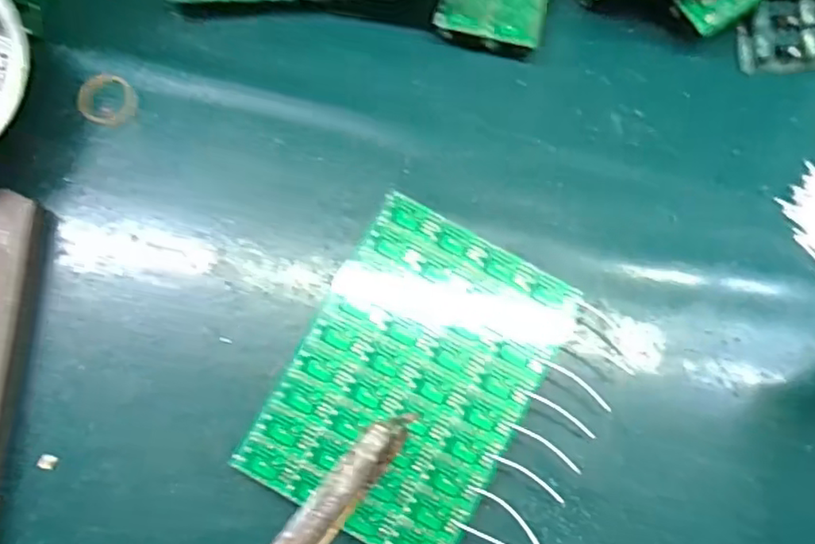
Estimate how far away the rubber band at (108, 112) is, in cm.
35.0
